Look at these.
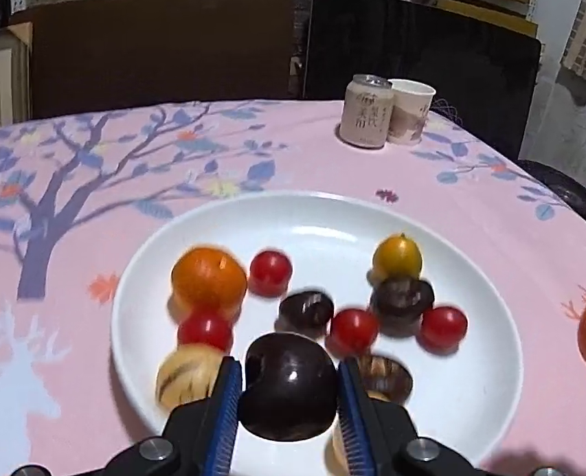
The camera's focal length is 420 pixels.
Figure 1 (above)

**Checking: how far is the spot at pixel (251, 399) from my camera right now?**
Approx. 10.5 cm

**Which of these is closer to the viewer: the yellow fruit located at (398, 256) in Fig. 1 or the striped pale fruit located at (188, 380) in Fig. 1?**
The striped pale fruit

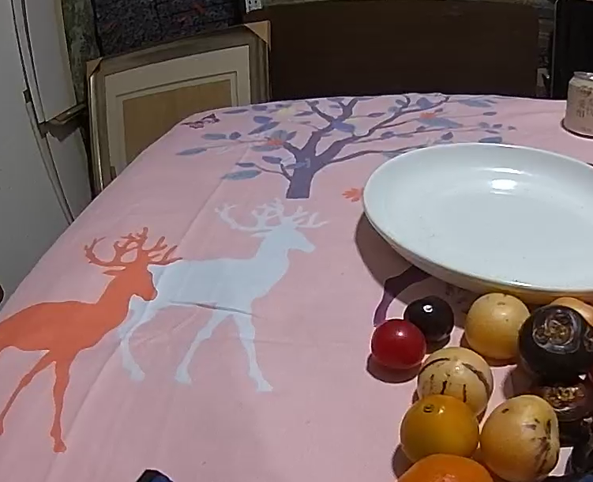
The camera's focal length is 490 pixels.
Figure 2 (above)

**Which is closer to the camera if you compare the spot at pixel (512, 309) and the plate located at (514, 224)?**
The spot at pixel (512, 309)

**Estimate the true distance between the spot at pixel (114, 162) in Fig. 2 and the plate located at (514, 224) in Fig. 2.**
Approx. 154.6 cm

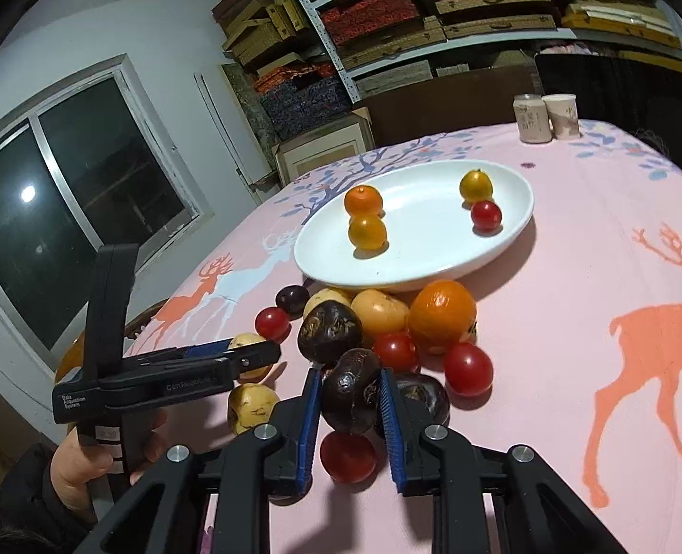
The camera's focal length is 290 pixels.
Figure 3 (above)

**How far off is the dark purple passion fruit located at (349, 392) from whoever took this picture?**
Approx. 10.7 cm

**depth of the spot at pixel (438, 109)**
Approx. 115.9 cm

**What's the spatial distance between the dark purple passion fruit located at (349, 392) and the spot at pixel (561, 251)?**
Approx. 21.5 cm

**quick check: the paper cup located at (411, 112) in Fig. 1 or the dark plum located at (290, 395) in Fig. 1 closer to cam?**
The dark plum

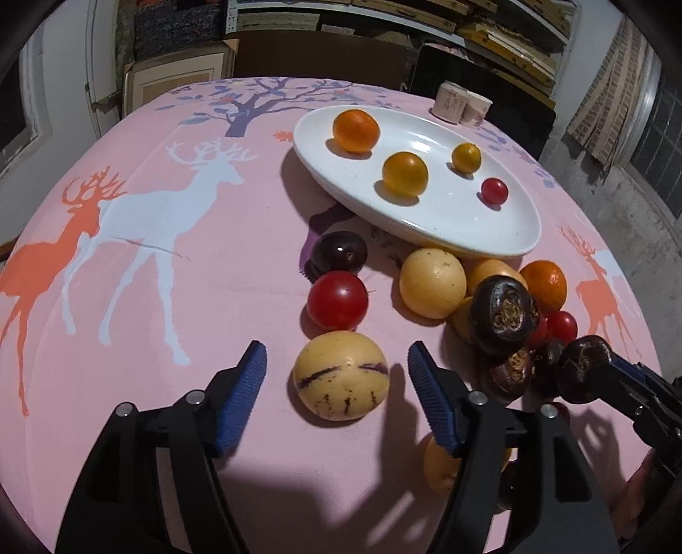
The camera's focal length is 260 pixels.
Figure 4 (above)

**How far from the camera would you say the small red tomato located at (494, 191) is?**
Approx. 22.3 cm

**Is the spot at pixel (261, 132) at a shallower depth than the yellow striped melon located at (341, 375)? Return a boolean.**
False

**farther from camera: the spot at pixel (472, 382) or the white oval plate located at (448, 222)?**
The white oval plate located at (448, 222)

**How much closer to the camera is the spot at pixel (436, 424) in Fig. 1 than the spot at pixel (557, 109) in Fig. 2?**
48.8 cm

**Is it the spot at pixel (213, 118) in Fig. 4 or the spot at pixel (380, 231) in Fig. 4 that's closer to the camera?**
The spot at pixel (380, 231) in Fig. 4

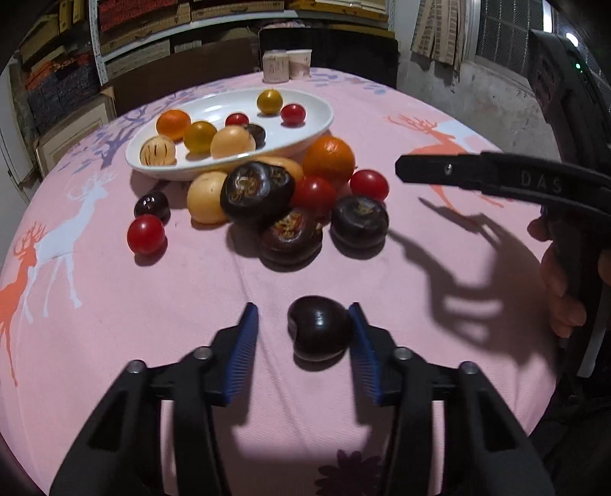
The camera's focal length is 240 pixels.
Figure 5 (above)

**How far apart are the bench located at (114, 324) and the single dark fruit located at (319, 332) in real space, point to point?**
Approx. 13.6 cm

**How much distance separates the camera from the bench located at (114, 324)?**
Approx. 11.5 cm

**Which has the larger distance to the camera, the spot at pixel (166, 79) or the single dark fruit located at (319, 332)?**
The spot at pixel (166, 79)

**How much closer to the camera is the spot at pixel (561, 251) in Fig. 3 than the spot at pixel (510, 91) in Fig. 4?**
72.1 cm

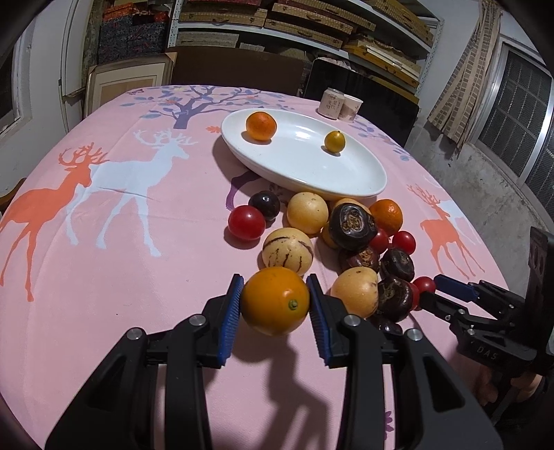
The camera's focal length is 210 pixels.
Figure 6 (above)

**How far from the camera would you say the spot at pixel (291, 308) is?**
Approx. 9.5 cm

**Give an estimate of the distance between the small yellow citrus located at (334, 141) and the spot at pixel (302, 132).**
Approx. 7.4 cm

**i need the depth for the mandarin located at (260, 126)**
Approx. 28.3 cm

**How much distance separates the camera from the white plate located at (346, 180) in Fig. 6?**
Approx. 29.6 cm

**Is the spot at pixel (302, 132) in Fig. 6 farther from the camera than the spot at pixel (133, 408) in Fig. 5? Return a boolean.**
True

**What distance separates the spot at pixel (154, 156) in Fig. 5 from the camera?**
Approx. 18.8 cm

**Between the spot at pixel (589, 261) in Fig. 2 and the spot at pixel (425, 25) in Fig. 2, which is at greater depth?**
The spot at pixel (425, 25) in Fig. 2

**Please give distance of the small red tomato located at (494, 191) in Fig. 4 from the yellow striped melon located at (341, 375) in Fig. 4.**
Approx. 24.2 cm

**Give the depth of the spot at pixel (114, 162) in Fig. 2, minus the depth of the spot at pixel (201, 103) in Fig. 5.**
135.7 cm

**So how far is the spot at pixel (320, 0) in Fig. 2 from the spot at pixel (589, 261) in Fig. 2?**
Approx. 136.7 cm

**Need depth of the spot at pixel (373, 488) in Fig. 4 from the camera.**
Approx. 9.1 cm

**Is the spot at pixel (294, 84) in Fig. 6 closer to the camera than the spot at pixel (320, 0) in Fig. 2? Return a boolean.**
True

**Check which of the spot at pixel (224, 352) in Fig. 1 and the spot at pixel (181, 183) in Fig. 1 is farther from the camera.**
The spot at pixel (181, 183) in Fig. 1

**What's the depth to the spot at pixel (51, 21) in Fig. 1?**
Approx. 100.7 cm

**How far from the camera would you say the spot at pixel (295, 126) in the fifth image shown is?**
Approx. 26.5 cm

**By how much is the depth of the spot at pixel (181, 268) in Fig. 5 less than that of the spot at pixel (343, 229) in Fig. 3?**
22.1 cm

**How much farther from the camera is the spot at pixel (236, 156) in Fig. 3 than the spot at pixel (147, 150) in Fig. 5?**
136.2 cm

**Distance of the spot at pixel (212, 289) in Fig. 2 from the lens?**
Approx. 36.6 cm

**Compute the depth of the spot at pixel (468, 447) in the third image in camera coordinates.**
Approx. 6.3 cm

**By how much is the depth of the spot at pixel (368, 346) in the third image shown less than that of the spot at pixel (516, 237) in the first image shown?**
22.8 cm

